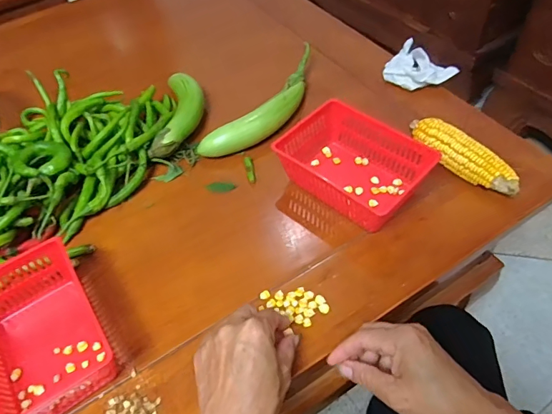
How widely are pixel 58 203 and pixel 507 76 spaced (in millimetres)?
1199

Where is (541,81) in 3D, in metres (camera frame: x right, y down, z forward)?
(0.697, -0.329, 1.129)

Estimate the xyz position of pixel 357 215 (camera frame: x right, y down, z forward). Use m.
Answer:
(0.093, 0.010, 0.486)

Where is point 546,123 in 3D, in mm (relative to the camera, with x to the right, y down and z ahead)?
(739, -229, 1175)

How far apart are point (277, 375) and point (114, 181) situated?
12.83 inches

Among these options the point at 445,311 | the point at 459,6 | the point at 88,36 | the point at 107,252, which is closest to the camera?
the point at 107,252

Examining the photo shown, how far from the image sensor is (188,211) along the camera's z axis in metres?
0.524

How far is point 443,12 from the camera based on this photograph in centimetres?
126.1

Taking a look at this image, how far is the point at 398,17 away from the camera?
140.8 cm

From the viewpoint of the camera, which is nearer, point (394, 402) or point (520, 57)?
point (394, 402)

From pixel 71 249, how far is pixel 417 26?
4.183ft

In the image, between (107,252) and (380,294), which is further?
(107,252)

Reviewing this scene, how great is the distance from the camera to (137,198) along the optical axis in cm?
53.4

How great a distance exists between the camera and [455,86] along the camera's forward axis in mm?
1358

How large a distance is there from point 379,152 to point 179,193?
252 millimetres

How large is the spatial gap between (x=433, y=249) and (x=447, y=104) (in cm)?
22.9

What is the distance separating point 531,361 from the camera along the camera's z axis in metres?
0.906

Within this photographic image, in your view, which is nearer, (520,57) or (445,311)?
(445,311)

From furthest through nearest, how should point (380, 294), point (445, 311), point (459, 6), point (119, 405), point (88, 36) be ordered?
point (459, 6)
point (88, 36)
point (445, 311)
point (380, 294)
point (119, 405)

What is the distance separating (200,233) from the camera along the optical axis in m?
0.507

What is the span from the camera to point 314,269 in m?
0.454

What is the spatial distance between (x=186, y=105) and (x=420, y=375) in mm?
428

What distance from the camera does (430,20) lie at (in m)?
1.317
